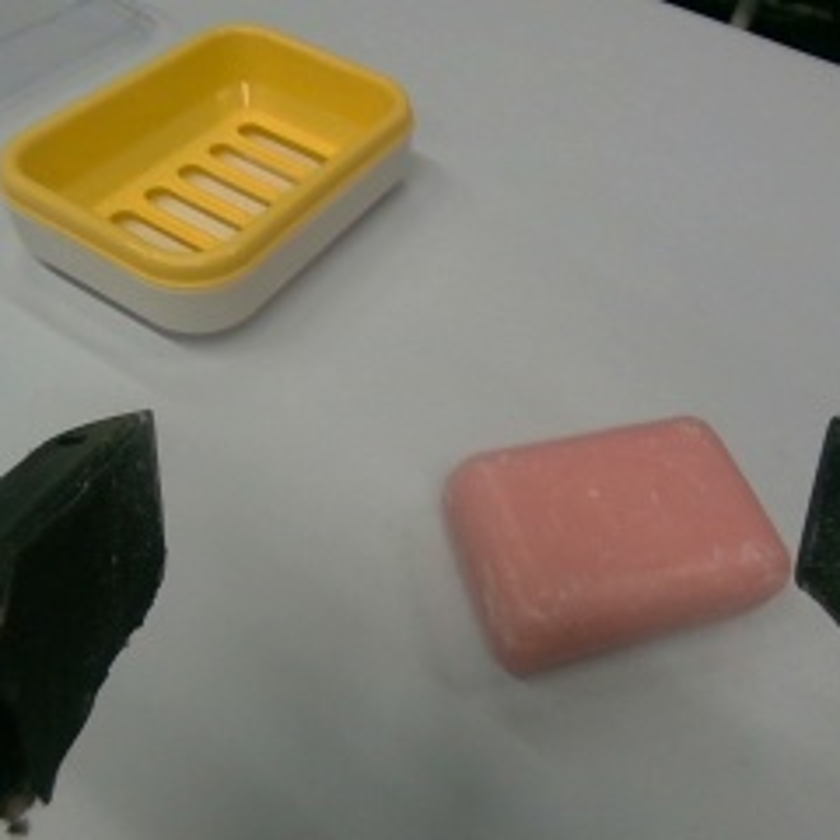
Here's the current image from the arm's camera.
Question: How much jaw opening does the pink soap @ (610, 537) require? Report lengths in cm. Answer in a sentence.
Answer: For the pink soap @ (610, 537), the width is 5.3 cm.

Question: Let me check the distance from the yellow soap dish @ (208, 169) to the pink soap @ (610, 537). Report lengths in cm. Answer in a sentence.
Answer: Between the yellow soap dish @ (208, 169) and the pink soap @ (610, 537), the distance is 19.7 cm.

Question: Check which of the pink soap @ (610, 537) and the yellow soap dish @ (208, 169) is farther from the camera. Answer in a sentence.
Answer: Out of the pink soap @ (610, 537) and the yellow soap dish @ (208, 169), the one further from the camera is the yellow soap dish.

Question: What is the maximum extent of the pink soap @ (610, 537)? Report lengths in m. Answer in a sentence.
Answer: The actual length of the pink soap @ (610, 537) is close to 0.079 m.

